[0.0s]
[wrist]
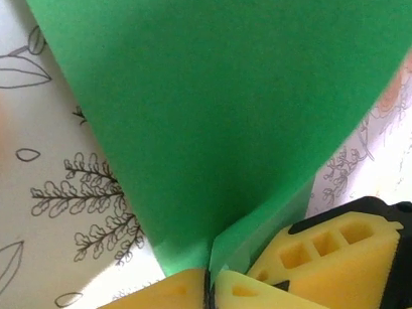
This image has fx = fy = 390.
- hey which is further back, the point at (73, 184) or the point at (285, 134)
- the point at (285, 134)
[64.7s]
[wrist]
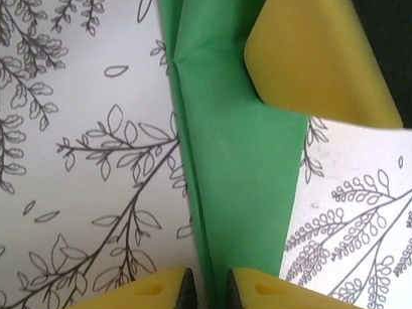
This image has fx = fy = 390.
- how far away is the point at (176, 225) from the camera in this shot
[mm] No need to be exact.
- 95 mm
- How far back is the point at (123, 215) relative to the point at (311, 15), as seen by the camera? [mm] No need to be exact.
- 28 mm
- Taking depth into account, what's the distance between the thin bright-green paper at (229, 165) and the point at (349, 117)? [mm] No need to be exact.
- 36 mm
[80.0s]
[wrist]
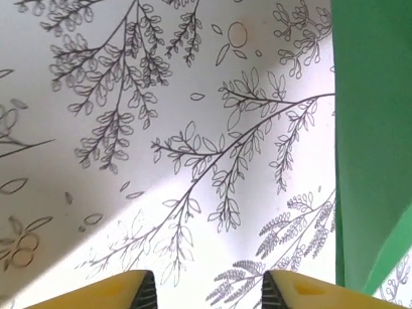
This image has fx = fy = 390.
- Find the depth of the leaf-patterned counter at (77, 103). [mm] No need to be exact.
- 105 mm
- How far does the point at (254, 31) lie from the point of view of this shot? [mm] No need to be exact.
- 142 mm
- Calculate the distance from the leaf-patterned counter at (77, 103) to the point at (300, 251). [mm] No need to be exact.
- 115 mm
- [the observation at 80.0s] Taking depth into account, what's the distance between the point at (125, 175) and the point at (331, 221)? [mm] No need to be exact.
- 109 mm
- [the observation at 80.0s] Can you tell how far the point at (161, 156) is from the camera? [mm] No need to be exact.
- 123 mm
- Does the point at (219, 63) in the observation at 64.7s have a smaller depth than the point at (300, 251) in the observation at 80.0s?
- yep
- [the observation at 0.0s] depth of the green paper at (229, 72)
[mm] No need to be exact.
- 106 mm
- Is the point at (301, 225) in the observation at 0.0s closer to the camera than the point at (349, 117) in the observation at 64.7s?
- nope
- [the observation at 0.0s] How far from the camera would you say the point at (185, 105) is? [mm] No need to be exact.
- 101 mm
